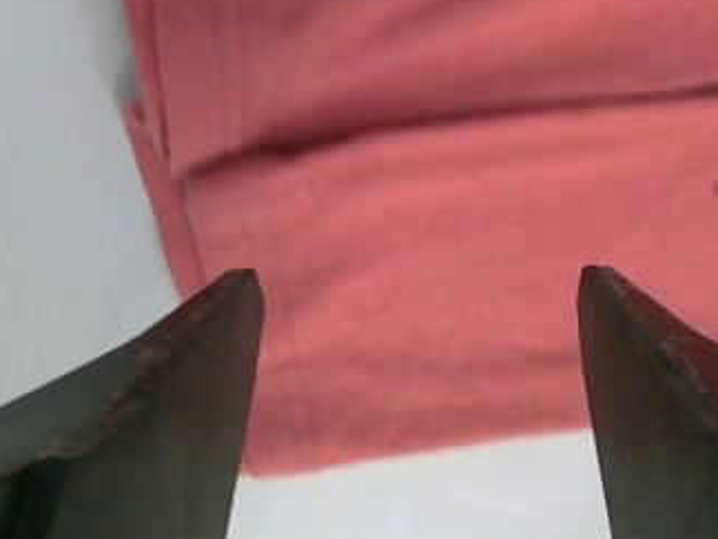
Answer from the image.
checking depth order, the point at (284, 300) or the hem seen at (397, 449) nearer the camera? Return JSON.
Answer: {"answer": "point at (284, 300)"}
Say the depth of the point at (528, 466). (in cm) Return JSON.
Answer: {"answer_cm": 32.3}
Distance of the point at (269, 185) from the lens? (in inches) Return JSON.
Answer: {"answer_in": 9.5}
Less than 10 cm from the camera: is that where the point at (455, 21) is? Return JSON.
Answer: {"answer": false}
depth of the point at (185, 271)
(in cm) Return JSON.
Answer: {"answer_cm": 25.6}
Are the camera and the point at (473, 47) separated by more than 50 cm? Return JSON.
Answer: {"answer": false}
